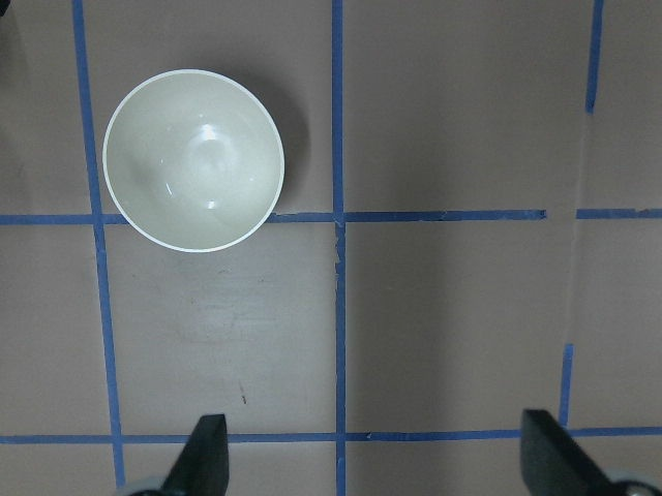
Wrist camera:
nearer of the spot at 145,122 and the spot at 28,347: The spot at 145,122.
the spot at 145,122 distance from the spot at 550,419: 408mm.
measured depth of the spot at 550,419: 136mm.
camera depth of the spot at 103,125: 464mm.
